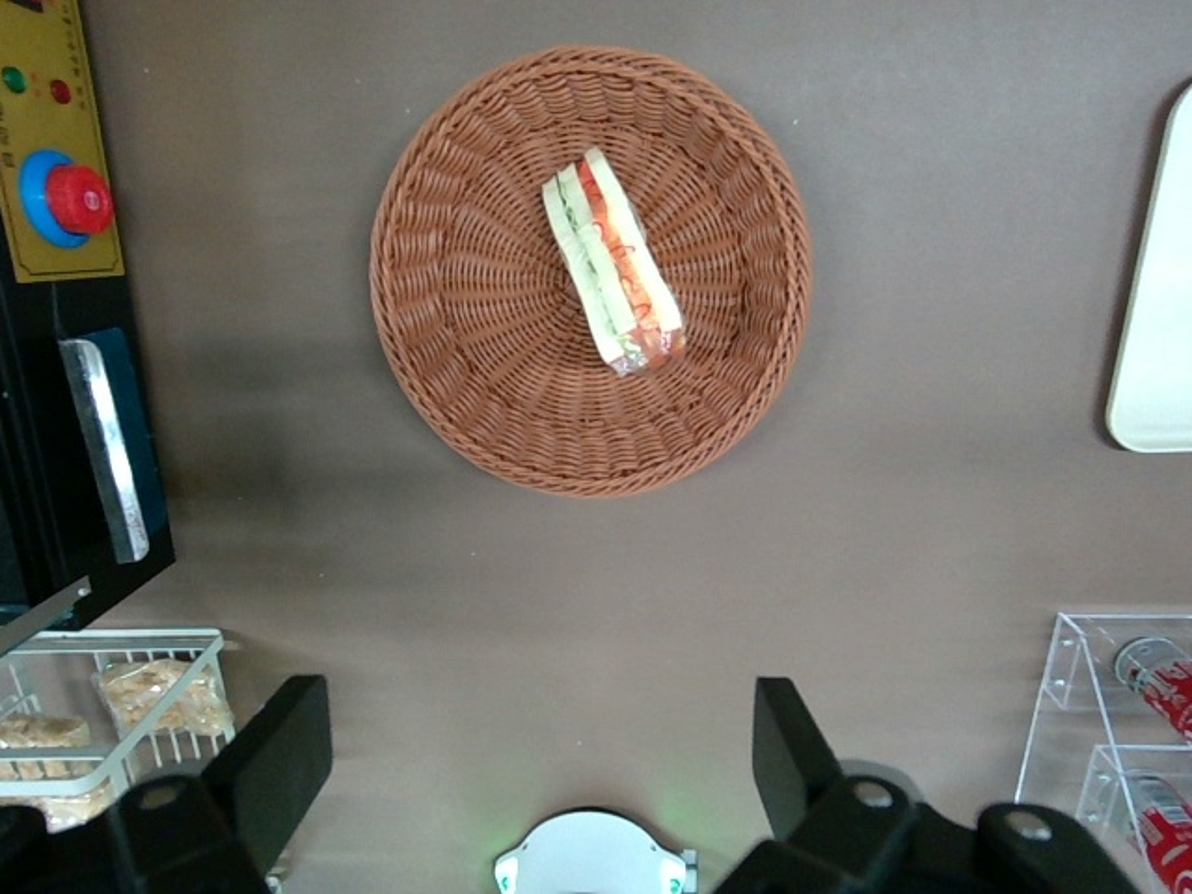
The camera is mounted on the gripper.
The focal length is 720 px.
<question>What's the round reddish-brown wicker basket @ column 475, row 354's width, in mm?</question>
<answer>296 millimetres</answer>
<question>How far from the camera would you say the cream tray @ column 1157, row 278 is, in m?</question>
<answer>0.511 metres</answer>
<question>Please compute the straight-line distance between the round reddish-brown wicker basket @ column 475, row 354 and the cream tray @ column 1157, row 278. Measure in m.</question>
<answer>0.494 metres</answer>
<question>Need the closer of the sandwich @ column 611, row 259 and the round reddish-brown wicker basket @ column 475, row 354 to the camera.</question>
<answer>The sandwich</answer>
